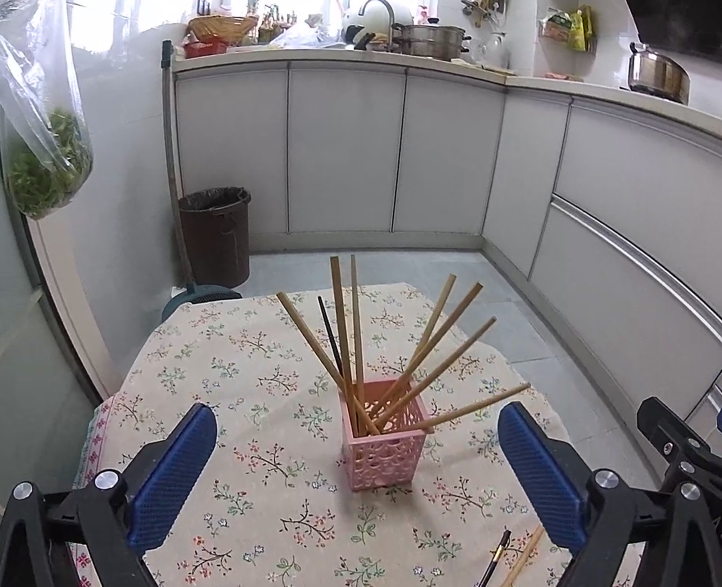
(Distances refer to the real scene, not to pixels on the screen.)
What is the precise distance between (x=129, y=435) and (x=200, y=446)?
1.234 ft

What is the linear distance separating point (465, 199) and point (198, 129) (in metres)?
1.061

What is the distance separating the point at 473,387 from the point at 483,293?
804 millimetres

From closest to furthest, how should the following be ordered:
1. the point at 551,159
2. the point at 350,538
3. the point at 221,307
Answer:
the point at 350,538
the point at 221,307
the point at 551,159

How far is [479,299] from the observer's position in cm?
117.3

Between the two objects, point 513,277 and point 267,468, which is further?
point 513,277

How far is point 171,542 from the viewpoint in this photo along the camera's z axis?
245mm

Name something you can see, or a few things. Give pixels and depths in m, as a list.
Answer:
- dark bin (216, 235): 0.995 m
- pink perforated holder (385, 440): 0.279 m
- floral tablecloth (258, 551): 0.257 m

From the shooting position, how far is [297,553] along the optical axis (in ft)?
0.859

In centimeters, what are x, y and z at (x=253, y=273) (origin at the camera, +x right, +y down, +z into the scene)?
(-38.8, -7.4, 122.1)

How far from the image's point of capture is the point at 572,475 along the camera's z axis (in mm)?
70

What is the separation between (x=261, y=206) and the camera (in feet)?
4.043

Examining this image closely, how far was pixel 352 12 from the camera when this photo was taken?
113.0 centimetres

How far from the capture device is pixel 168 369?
0.447 meters

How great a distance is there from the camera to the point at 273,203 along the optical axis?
4.059 feet

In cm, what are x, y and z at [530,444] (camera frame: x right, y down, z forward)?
(5.1, 4.5, 8.9)

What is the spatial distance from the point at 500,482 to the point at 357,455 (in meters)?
0.185

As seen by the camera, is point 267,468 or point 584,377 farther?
point 584,377
